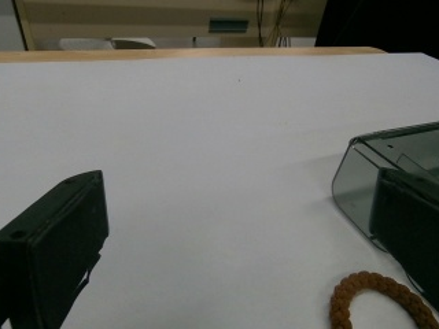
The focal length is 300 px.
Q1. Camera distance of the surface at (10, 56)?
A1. 14.6in

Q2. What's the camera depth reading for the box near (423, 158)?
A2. 9.5in

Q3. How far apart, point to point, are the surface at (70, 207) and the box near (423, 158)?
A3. 10.3in

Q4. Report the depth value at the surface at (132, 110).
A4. 10.6in

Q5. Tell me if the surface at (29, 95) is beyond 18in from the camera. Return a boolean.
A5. false

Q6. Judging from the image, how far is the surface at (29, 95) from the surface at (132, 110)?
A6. 3.8in

